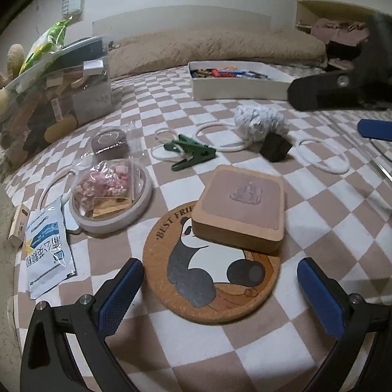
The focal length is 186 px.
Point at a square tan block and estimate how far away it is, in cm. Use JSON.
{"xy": [242, 205], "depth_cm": 13.0}
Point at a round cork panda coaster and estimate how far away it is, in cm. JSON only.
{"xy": [212, 266], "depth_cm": 11.5}
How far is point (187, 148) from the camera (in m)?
0.184
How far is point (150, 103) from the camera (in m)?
0.335
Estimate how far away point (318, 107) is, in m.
0.068
